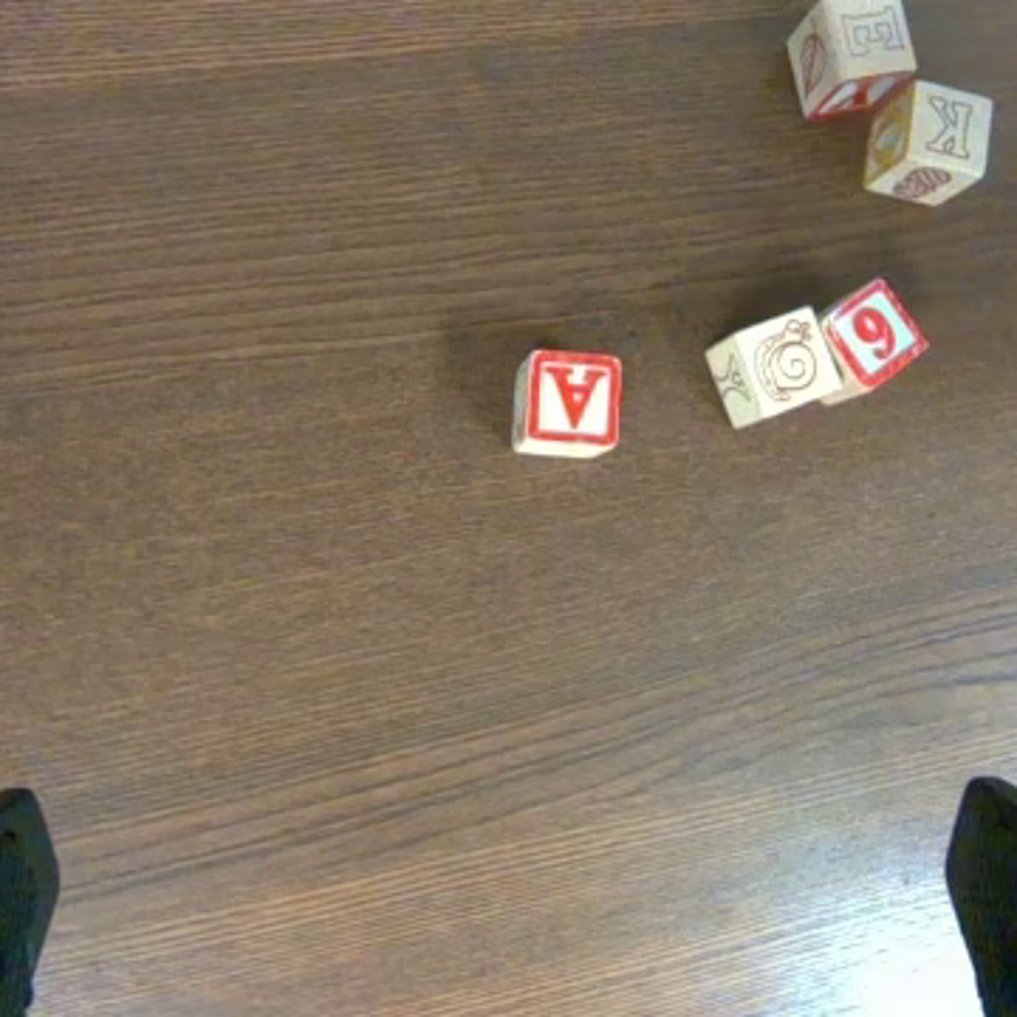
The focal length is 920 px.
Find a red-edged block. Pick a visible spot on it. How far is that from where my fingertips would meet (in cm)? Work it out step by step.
Where the fingertips would meet: pixel (499, 835), depth ≈ 9.5 cm
Red-edged block: pixel (572, 382), depth ≈ 29.4 cm
Ahead = object depth - fingertip depth = 29.4 - 9.5 = 19.9 cm
Right of the fingertips ≈ 2.1 cm
Down from the fingertips ≈ -7.5 cm
Straight-line distance = √(ahead² + right² + down²) = √(19.9² + 2.1² + (-7.5)²) = 21.4 cm
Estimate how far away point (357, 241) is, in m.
0.318
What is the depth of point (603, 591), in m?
0.324
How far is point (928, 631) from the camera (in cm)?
34.1
